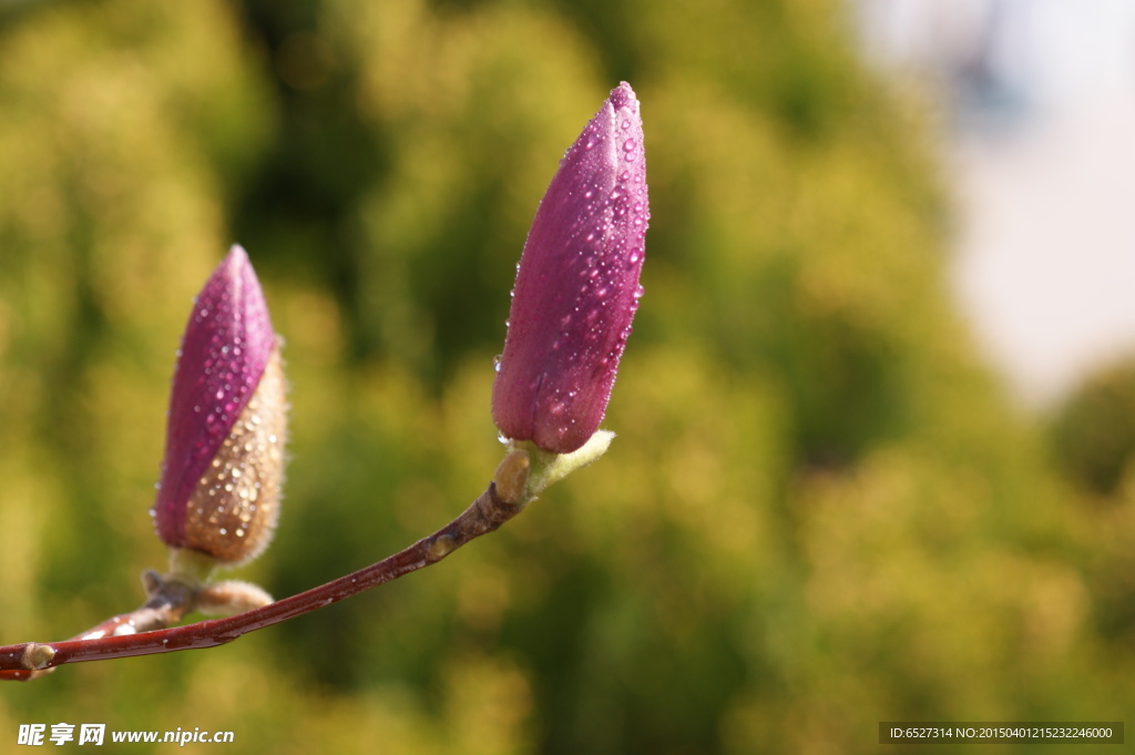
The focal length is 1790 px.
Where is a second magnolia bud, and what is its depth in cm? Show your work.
Location: (224, 424)
Edge pixels: (215, 562), (237, 246)
Size in the image = sqrt((237 - 215)**2 + (562 - 246)**2) = 317 px
Real size ~ 4.6 cm
Depth = focal length * real size / size in the image = 1790 * 4.6 / 317 = 26.0 cm
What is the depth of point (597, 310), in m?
0.222
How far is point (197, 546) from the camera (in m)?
0.263
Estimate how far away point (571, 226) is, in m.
0.221
